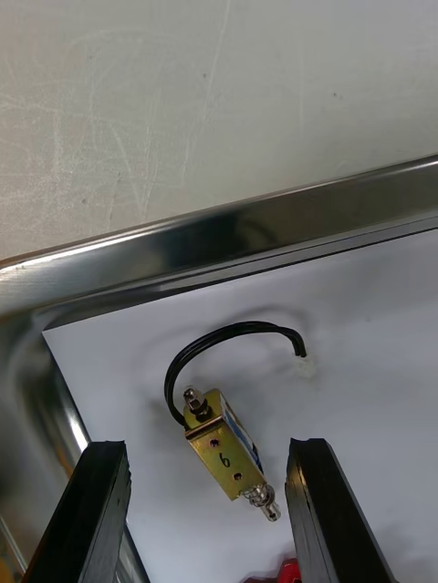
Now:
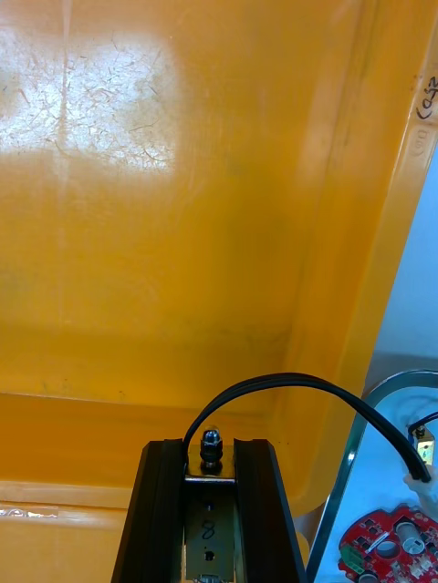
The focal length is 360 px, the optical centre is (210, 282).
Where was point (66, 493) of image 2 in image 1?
out of view
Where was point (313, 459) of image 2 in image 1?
out of view
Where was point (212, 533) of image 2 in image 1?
moved
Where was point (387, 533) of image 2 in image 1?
out of view
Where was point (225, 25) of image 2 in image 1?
out of view
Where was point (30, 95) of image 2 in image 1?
out of view
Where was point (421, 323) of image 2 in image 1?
[66, 170]
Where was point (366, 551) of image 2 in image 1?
out of view
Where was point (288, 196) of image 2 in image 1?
out of view
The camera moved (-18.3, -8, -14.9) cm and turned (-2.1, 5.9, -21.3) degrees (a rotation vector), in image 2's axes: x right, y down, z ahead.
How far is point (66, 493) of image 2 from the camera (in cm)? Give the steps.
In image 1: out of view, so can't triangulate
Depth ~ 19.1 cm
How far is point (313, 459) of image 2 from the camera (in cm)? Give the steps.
In image 1: out of view, so can't triangulate
Depth ~ 19.2 cm
